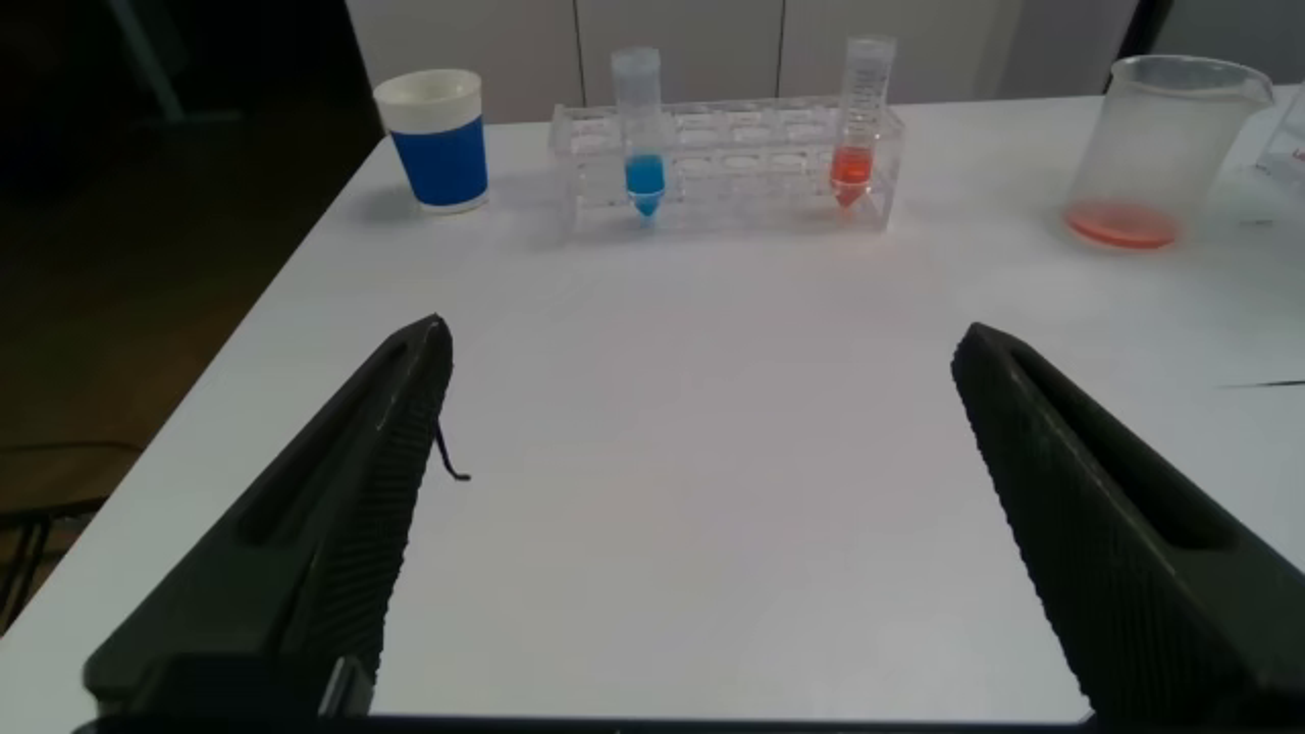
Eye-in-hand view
Query: What's the minimum gripper opening that fits around the blue paper cup? Round it. Spell it out.
Result: Six centimetres.
Query: So how far away from us is the blue paper cup in this picture? Round it. Spell it out.
Result: Forty-five centimetres.
Query: Length of the blue paper cup? Round it. Spell it out.
Result: Ten centimetres.
